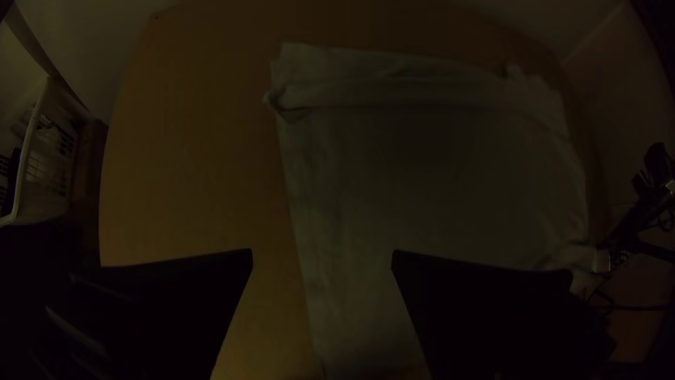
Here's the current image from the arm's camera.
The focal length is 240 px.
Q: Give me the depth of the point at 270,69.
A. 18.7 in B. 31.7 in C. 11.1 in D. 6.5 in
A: C
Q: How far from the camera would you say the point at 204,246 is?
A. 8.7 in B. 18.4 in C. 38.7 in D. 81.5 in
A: A
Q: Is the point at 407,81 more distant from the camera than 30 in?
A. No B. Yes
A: A
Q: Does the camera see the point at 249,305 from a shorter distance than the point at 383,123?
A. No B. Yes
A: B
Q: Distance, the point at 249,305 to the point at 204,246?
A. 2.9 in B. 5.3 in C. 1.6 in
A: A
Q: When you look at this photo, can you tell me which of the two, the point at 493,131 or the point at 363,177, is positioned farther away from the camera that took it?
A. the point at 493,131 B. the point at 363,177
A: A
